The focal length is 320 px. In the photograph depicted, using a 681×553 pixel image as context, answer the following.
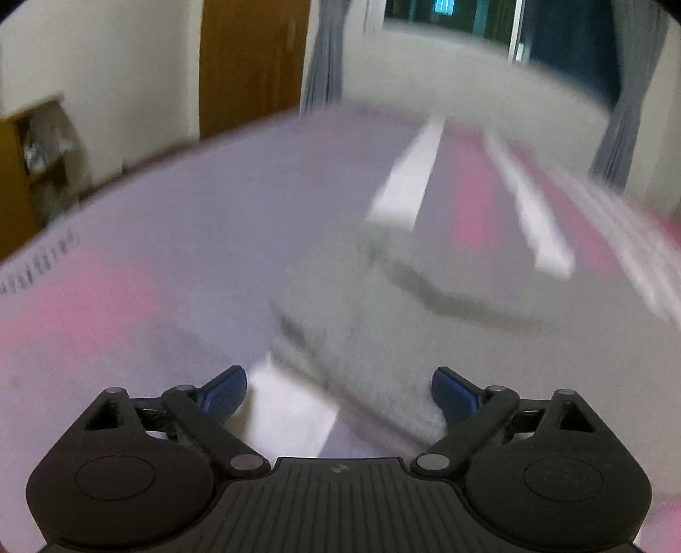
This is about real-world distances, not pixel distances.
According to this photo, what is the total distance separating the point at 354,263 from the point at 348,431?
130mm

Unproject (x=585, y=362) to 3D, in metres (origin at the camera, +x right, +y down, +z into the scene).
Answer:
(0.192, 0.054, 0.189)

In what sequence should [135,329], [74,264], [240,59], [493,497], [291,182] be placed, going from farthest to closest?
[240,59] → [291,182] → [74,264] → [135,329] → [493,497]

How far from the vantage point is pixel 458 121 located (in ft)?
4.999

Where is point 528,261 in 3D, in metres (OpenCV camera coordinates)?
(0.196, -0.033, 0.287)

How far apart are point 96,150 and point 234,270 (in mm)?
1850

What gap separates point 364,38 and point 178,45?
4.056 ft

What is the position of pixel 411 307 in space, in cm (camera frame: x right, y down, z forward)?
(4.9, 0.9, 21.0)

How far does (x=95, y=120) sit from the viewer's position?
1156mm

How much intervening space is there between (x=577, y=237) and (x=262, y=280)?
1.454 feet

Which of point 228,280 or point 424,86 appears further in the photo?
point 424,86

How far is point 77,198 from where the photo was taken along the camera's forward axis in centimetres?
125.3

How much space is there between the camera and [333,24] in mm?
1252

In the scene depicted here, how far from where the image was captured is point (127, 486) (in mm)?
43

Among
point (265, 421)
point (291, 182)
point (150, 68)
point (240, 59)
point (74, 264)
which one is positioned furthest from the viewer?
point (240, 59)

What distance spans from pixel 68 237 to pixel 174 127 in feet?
6.992

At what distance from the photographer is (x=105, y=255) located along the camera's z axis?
0.212 meters

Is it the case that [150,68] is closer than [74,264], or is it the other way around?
[74,264]

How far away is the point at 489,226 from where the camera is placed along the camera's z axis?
0.334m

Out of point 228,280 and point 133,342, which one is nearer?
point 133,342

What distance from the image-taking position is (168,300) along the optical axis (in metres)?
0.186

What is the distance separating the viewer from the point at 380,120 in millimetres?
749

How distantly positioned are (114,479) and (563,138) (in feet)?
6.988
